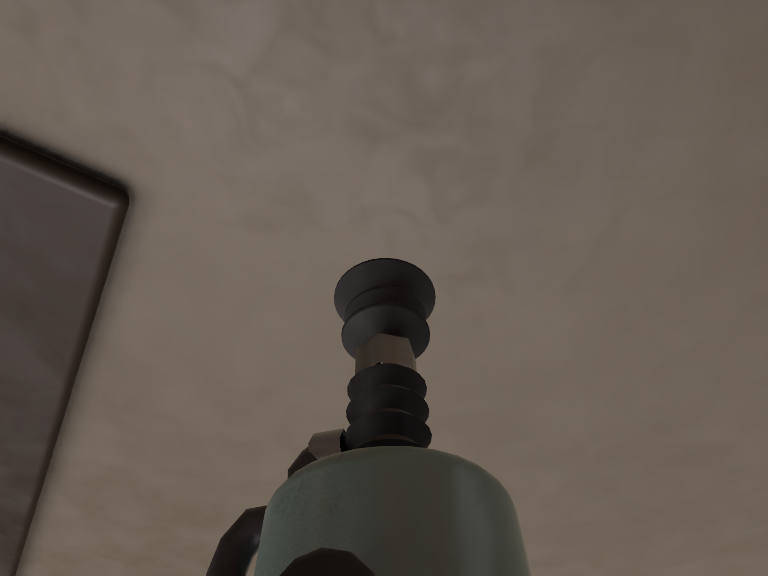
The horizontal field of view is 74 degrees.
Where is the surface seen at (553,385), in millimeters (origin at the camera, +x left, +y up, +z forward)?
(-117, -67, 351)

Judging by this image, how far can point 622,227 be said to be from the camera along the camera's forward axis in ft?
0.89

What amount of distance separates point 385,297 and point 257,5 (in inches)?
6.09

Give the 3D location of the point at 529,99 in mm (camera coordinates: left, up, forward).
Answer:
(-65, 85, 228)

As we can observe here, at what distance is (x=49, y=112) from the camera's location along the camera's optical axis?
8.98 inches

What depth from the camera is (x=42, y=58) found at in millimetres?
214

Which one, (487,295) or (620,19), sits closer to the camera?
(620,19)

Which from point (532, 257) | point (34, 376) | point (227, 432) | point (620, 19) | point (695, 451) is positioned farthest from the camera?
point (695, 451)

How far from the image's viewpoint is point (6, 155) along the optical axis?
22.7 centimetres

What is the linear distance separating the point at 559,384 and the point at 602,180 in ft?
0.51

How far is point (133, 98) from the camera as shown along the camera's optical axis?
0.23 metres

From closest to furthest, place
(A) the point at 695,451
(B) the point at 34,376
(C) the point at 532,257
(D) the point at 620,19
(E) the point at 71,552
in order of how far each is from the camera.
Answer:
1. (D) the point at 620,19
2. (C) the point at 532,257
3. (B) the point at 34,376
4. (A) the point at 695,451
5. (E) the point at 71,552

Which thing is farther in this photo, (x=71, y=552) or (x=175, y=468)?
(x=71, y=552)

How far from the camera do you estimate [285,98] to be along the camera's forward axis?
8.89 inches

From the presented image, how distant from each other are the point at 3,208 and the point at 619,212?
0.31 m

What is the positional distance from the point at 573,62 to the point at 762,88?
88 mm

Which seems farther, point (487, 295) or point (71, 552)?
point (71, 552)

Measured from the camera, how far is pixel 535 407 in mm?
366

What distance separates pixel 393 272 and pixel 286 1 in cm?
14.6

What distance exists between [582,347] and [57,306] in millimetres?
314

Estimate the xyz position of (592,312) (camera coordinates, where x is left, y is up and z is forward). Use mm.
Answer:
(-127, -15, 309)

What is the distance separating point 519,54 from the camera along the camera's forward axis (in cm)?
21.6

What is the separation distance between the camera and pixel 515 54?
0.22 m
